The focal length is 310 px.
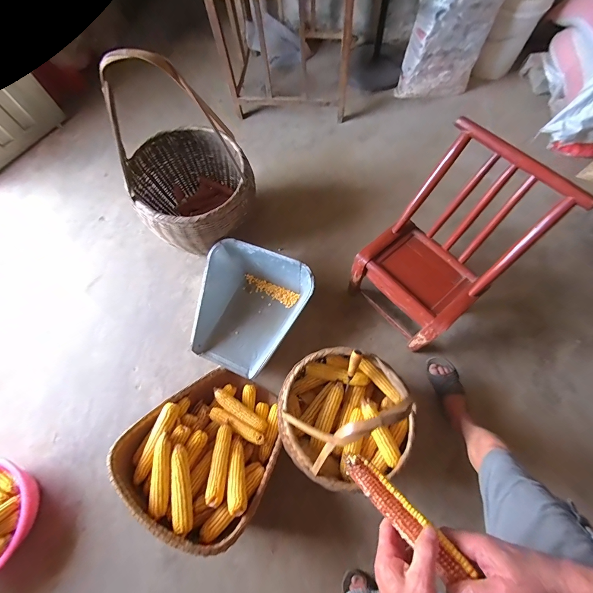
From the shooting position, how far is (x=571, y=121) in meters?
1.361

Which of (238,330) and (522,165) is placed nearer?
(522,165)

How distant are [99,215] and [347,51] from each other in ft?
4.705

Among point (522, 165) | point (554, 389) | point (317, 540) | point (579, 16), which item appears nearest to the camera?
point (522, 165)

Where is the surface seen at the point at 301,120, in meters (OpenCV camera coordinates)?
(0.027, -0.969, 1.683)

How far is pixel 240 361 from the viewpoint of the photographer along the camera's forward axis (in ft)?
3.849

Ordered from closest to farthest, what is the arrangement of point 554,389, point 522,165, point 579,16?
point 522,165 < point 554,389 < point 579,16

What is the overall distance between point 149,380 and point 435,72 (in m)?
2.104

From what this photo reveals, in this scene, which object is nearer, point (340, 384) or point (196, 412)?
point (340, 384)

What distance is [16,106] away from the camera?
63.10 inches

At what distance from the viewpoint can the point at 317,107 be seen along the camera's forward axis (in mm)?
1643

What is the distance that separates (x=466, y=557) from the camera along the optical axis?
37.6 cm

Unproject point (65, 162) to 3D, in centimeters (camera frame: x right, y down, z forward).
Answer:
(-125.7, -73.0, 167.0)

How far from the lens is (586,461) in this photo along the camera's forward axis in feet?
3.483

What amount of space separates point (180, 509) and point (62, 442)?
0.622 metres

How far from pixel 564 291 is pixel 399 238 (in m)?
0.820

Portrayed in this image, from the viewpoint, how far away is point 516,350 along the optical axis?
1.237 m

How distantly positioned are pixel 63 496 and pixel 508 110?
258.5 cm

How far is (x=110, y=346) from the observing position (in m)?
1.305

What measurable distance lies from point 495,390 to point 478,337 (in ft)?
0.693

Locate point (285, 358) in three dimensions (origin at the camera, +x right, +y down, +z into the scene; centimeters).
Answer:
(-4.2, 25.0, 122.6)

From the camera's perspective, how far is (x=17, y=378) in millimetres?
1288
